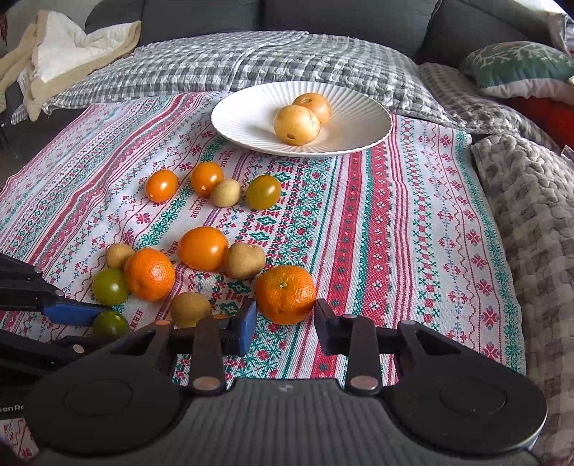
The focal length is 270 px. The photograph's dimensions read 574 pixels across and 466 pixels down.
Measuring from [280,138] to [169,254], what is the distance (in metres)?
0.173

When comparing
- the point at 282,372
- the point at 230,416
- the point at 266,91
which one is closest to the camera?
the point at 230,416

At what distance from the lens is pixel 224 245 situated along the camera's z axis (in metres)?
0.186

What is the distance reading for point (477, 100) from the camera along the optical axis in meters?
0.329

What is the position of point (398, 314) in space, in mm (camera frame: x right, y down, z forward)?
(78, 49, 168)

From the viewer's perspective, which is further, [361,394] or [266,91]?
[266,91]

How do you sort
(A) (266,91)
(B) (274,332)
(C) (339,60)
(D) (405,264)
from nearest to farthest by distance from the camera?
(B) (274,332) < (D) (405,264) < (A) (266,91) < (C) (339,60)

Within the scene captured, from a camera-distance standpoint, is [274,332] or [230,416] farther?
[274,332]

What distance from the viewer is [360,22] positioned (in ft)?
1.924

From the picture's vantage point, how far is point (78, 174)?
0.282 meters

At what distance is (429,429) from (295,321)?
10.4cm

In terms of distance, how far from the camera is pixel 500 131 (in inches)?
10.55

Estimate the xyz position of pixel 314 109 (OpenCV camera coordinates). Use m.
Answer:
(0.034, -0.157, 0.284)

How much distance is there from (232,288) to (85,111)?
2.071ft

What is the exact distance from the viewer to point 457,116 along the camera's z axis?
0.320 meters

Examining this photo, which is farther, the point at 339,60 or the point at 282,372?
the point at 339,60

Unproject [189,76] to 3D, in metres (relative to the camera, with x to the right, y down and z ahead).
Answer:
(-0.176, -0.308, 0.399)

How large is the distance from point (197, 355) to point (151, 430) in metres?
0.032

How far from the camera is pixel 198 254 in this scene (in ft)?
0.585

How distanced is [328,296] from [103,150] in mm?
379

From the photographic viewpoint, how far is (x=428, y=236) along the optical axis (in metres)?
0.212

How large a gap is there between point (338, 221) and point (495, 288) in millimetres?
152

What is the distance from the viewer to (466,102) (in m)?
0.336
